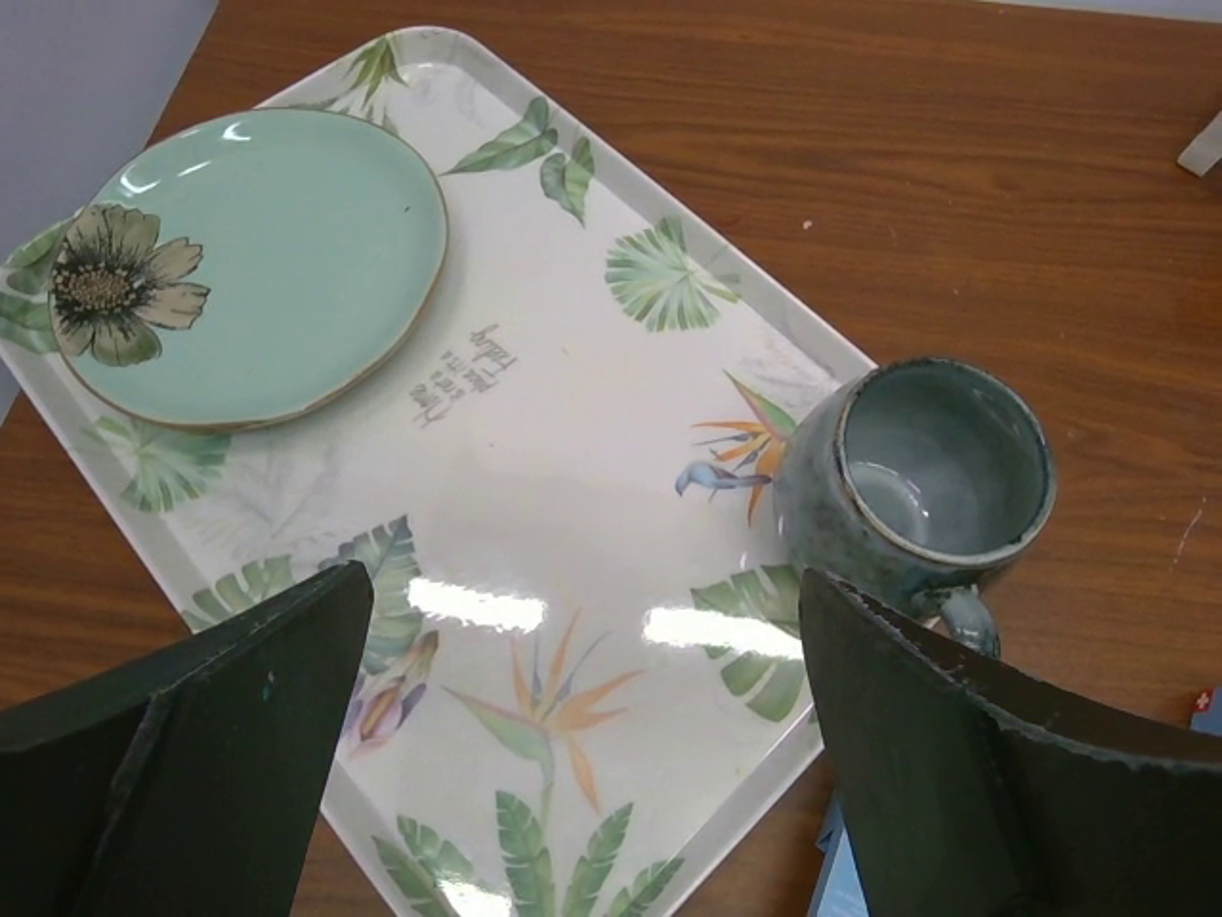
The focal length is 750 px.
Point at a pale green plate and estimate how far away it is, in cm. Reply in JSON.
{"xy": [252, 266], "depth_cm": 38.3}
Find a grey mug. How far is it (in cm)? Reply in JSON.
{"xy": [913, 486], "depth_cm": 33.7}
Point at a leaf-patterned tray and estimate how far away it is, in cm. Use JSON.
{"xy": [579, 717], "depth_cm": 30.7}
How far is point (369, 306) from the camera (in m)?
0.371
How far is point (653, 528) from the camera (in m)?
0.338
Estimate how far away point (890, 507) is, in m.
0.335
